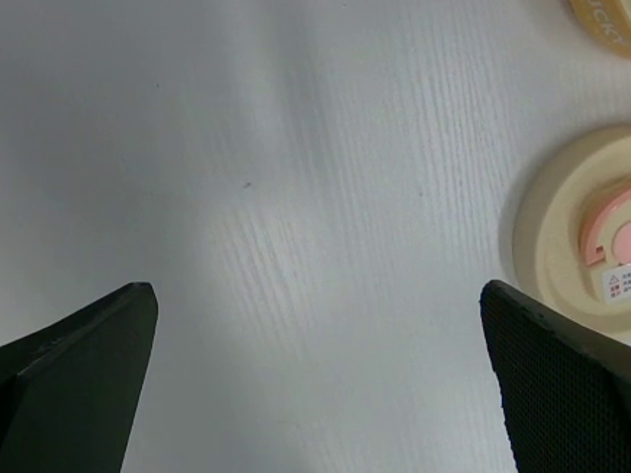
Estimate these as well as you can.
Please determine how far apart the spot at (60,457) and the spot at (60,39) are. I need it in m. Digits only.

0.187

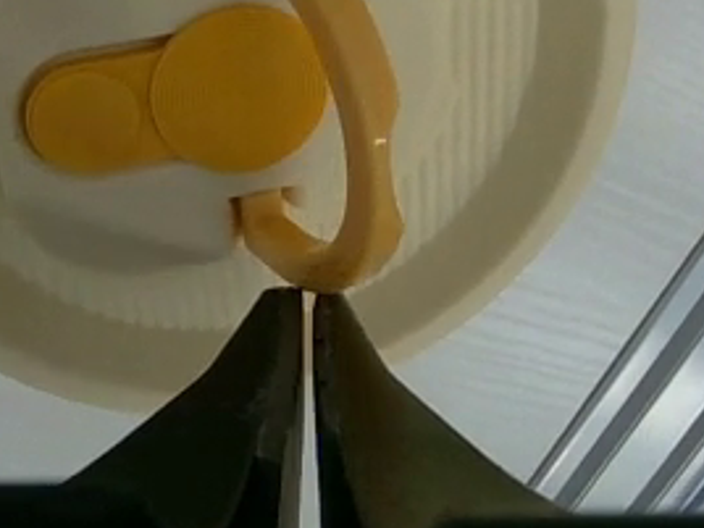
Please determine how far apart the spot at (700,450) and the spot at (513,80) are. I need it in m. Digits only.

0.214

